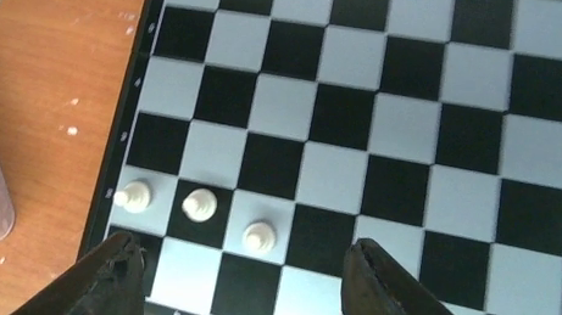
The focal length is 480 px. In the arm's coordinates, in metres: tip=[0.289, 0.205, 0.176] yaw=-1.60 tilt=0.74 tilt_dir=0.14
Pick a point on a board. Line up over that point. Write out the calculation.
Board: pixel (438, 114)
Spot straight below the gripper: (296, 230)
Offset right in the image ≈ 0.074 m
Offset up in the image ≈ 0.056 m
Image right, in the arm's axes = (cos(yaw), sin(yaw)) = (cos(-1.60), sin(-1.60)) = (-0.029, -1.000)
Image up, in the arm's axes = (-sin(yaw), cos(yaw)) = (1.000, -0.029)
Move = offset right × image right + offset up × image up = 0.074 × (-0.029, -1.000) + 0.056 × (1.000, -0.029) = (0.054, -0.076) m
Goal = tip + move = (0.289, 0.205) + (0.054, -0.076) = (0.343, 0.129) m
Distance to move = √(0.054² + (-0.076)²) = 0.093 m
Lined up to begin with (within 0.02 m)? 0.093 ≥ 0.02, so no
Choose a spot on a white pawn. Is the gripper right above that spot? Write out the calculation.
White pawn: pixel (199, 206)
Spot straight below the gripper: (296, 230)
Offset right in the image ≈ -0.046 m
Offset up in the image ≈ 0.013 m
Image right, in the arm's axes = (cos(yaw), sin(yaw)) = (cos(-1.60), sin(-1.60)) = (-0.029, -1.000)
Image up, in the arm's axes = (-sin(yaw), cos(yaw)) = (1.000, -0.029)
Move = offset right × image right + offset up × image up = -0.046 × (-0.029, -1.000) + 0.013 × (1.000, -0.029) = (0.014, 0.046) m
Goal = tip + move = (0.289, 0.205) + (0.014, 0.046) = (0.303, 0.251) m
Distance to move = √(0.014² + 0.046²) = 0.048 m
Lined up (within 0.02 m)? 0.048 ≥ 0.02, so no
